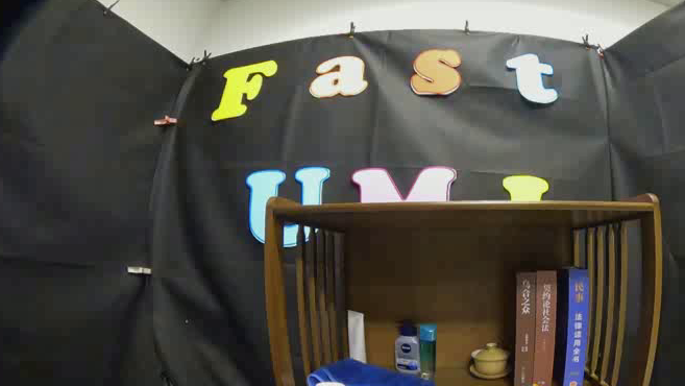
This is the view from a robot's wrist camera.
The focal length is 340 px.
What is the distance between the camera and the small white-and-blue bottle at 407,348, in cm?
Answer:
64.3 cm
Which is at a greater distance from the camera, the point at 332,126 or the cabinet at 463,361?
Answer:
The point at 332,126
Which is further into the scene, the point at 338,65 or the point at 484,119?
Answer:
The point at 338,65
What depth does the camera see the point at 532,237 at, in cm?
Answer:
67.3 cm
hey which is further back, the point at 455,177 or the point at 323,138
Answer:
The point at 323,138
how far away is the point at 269,189 from the camera in this shot
[cm]
Answer:
123.3 cm
How far are the small white-and-blue bottle at 407,348 and the cabinet at 463,361 from each other, in cm?
Answer:
14.3 cm
